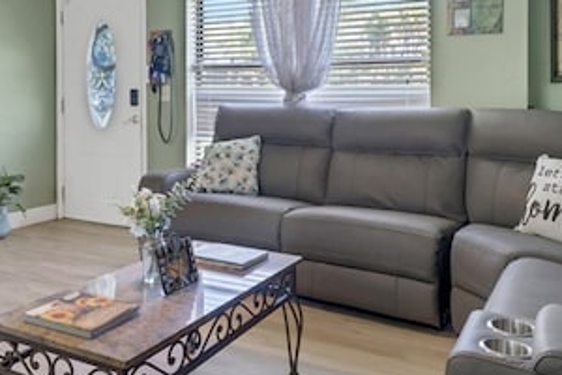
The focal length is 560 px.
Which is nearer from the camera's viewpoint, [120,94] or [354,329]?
[354,329]

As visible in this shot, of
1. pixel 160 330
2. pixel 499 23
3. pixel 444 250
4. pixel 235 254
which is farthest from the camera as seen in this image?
pixel 499 23

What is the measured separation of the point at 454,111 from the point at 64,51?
141 inches

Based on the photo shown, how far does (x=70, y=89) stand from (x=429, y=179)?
344cm

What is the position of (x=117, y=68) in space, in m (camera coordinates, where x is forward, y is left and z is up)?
(4.82, 1.45, 1.06)

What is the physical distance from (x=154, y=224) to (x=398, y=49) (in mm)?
2415

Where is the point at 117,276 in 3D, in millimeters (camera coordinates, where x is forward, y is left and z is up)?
(2096, 614, -326)

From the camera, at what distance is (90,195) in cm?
508

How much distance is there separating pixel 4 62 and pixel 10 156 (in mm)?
808

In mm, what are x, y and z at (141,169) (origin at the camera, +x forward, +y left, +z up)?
(4799, 1212, 164)

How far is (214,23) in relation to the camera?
435 centimetres

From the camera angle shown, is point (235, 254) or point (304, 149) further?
point (304, 149)

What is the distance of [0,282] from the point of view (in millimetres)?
3434

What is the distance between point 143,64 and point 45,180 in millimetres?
1473

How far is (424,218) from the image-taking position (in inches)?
121

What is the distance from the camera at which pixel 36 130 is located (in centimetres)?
499

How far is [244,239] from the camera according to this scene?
10.7 feet

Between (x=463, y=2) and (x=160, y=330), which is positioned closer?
(x=160, y=330)

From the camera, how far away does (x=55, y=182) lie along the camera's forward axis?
5.21m

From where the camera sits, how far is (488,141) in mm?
3160

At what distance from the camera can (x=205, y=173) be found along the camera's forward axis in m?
3.70

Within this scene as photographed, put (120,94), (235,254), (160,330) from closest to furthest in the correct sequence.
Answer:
(160,330)
(235,254)
(120,94)

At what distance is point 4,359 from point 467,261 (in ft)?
6.44
